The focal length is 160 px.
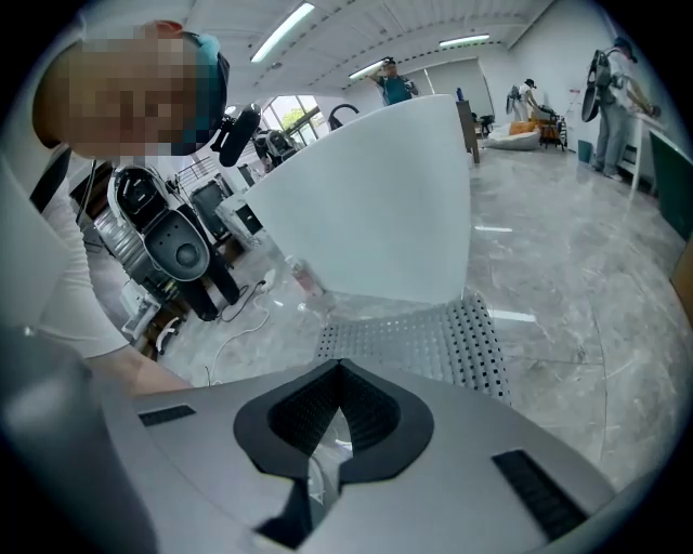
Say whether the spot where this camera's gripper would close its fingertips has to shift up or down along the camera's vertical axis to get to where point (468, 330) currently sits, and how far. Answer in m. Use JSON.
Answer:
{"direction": "down", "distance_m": 0.098}

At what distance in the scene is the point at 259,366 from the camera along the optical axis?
2.056ft

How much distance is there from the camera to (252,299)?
1.11 m

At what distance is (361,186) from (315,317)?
0.55 metres

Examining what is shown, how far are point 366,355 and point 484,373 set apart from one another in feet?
1.09

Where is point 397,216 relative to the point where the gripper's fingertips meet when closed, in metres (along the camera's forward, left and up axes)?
(0.266, -0.136, 0.198)

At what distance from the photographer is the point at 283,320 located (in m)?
0.79

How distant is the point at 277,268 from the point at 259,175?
2.21 metres

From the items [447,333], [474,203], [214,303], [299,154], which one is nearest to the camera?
[299,154]

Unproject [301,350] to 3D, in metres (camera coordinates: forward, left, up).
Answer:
(0.604, 0.168, -0.288)

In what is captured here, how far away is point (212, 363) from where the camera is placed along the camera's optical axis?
0.78 metres

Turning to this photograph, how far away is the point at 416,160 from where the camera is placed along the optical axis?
0.26 metres

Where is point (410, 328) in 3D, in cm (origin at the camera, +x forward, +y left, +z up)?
(48.7, -21.1, -16.4)

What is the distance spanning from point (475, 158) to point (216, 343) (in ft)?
10.26

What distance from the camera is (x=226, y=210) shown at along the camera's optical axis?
1865 millimetres

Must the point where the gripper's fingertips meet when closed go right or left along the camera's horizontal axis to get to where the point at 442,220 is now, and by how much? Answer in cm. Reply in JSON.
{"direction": "right", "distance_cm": 22.7}

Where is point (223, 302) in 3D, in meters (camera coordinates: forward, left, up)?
(1.337, 1.137, -0.241)

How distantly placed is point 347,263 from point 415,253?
0.25 meters

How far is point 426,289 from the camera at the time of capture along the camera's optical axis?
49.1 centimetres

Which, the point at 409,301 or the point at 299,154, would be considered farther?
the point at 409,301

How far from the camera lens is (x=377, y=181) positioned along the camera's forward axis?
331 mm

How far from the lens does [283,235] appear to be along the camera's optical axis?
2.121 feet

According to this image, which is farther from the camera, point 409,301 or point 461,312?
point 409,301

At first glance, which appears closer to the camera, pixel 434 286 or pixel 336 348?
pixel 434 286

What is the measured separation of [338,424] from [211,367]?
879mm

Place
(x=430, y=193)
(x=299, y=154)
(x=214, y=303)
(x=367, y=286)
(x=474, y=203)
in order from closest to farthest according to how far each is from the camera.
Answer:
(x=430, y=193) → (x=299, y=154) → (x=367, y=286) → (x=474, y=203) → (x=214, y=303)

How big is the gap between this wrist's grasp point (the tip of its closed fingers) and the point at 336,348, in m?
0.48
